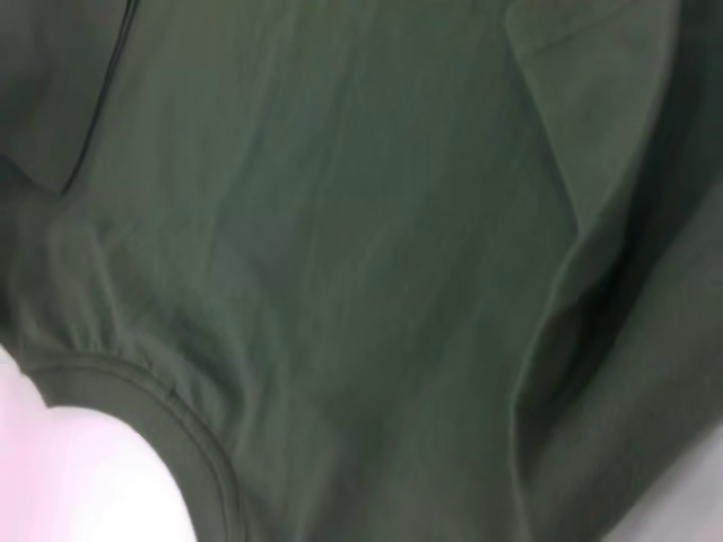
Which is at less depth: the surface at (644, 208) or the surface at (349, 316)?
Answer:
the surface at (644, 208)
Locate the shirt and estimate the distance from the camera (inches).
Answer:
(340, 250), 10.7 inches
